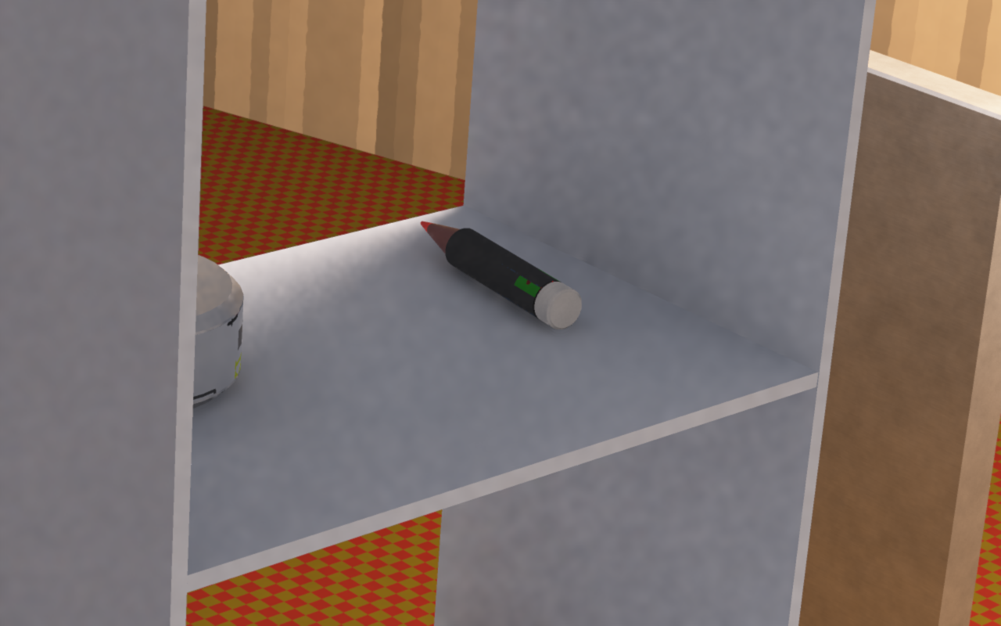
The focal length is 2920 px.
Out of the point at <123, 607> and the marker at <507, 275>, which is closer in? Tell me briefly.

The point at <123, 607>, it seems.

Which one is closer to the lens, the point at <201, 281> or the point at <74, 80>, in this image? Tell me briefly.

Looks like the point at <74, 80>.

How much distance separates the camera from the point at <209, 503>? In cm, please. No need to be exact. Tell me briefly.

Its depth is about 95 cm.

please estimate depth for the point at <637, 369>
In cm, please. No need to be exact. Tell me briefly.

Close to 108 cm.

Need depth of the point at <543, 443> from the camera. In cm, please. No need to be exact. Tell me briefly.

About 101 cm from the camera.

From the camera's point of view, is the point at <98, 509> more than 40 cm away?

Yes

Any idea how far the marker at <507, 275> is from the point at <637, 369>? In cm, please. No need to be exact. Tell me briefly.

Straight line: 7 cm.

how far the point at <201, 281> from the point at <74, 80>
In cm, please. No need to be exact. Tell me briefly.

I get 16 cm.

